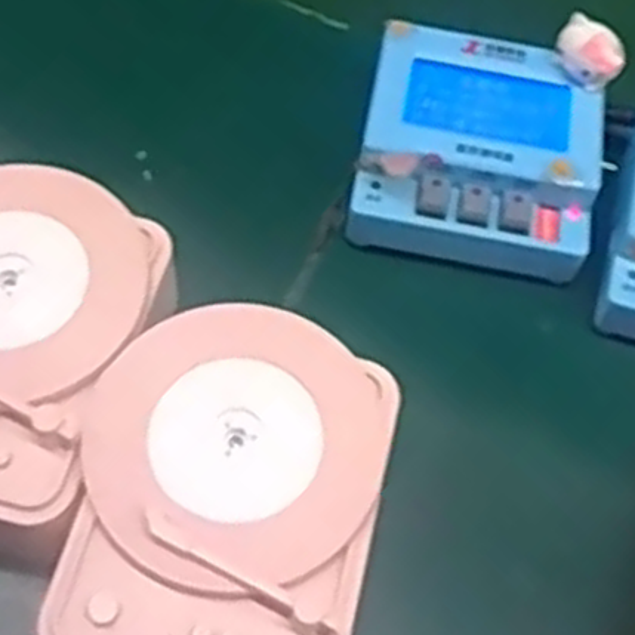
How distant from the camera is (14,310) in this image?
1.284 feet

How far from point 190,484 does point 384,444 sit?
6.8cm

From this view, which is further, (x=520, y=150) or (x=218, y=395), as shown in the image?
(x=520, y=150)

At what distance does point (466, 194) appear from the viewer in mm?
443

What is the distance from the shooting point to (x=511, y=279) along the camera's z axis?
1.525 ft

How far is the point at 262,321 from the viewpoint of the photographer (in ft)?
1.289

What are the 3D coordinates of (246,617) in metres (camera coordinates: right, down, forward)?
(-0.022, 0.093, 0.347)

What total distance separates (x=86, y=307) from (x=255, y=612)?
12.4 centimetres

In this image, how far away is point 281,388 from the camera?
0.382 meters

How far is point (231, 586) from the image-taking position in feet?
1.145

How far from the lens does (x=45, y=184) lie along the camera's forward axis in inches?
16.40

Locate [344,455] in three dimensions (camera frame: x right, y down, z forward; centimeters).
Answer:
(0.9, 4.6, 37.2)

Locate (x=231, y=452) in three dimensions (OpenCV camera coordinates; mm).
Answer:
(-29, 45, 371)

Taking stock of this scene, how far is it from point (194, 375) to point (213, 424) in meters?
0.019

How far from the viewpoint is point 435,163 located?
1.446 feet

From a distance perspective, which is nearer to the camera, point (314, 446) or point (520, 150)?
point (314, 446)

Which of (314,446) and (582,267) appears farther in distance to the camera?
(582,267)

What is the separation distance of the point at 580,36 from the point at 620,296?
114 mm

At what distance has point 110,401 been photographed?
37.8 cm

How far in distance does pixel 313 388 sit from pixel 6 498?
109 mm

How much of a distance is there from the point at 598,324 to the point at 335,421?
13.6 centimetres
